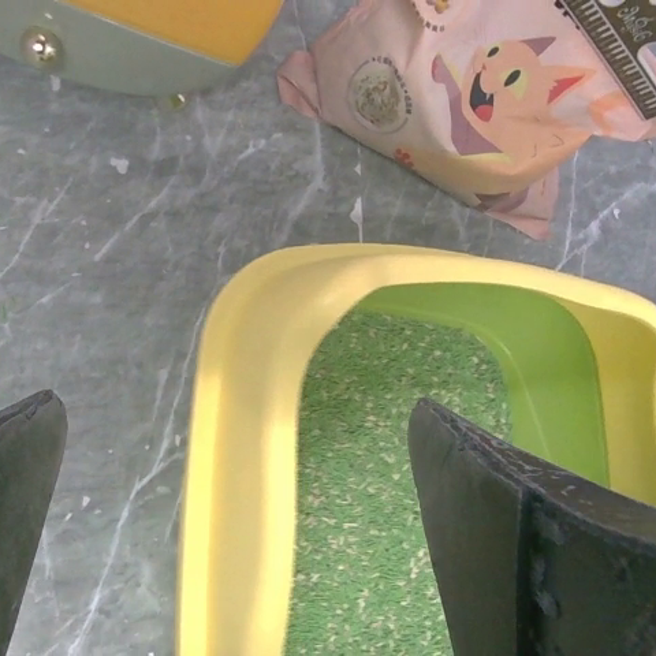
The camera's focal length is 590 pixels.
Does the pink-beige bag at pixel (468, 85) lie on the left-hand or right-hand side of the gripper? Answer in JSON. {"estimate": "right"}
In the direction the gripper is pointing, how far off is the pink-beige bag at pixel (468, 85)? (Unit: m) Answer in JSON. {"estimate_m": 0.290}
